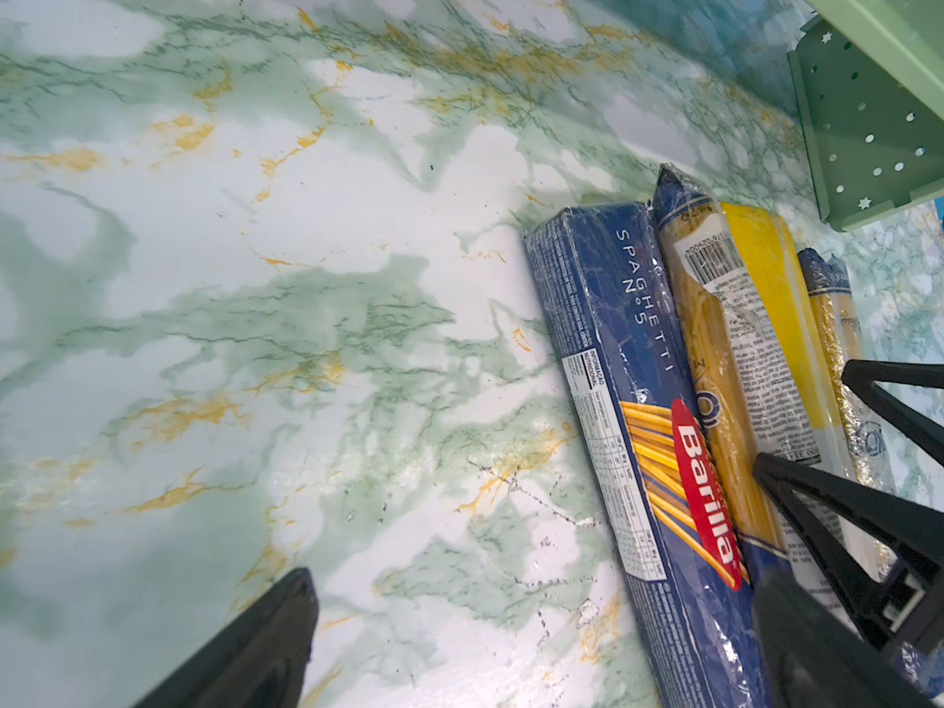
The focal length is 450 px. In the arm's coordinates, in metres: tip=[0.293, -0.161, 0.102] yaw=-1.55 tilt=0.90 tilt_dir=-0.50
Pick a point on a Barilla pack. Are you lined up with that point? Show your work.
Barilla pack: pixel (592, 252)
Where the gripper would land if lowered straight down: (398, 541)
Gap right in the picture ≈ 0.067 m
Gap up in the picture ≈ 0.112 m
Picture right, in the arm's axes = (cos(yaw), sin(yaw)) = (cos(-1.55), sin(-1.55)) = (0.021, -1.000)
Picture up, in the arm's axes = (-sin(yaw), cos(yaw)) = (1.000, 0.021)
Move = gap right * picture right + gap up * picture up = 0.067 * (0.021, -1.000) + 0.112 * (1.000, 0.021) = (0.113, -0.065) m
Goal = tip + move = (0.293, -0.161) + (0.113, -0.065) = (0.406, -0.226) m
Length of the move = sqrt(0.113^2 + (-0.065)^2) = 0.130 m
Lined up (within 0.02 m)? 0.130 >= 0.02, so no
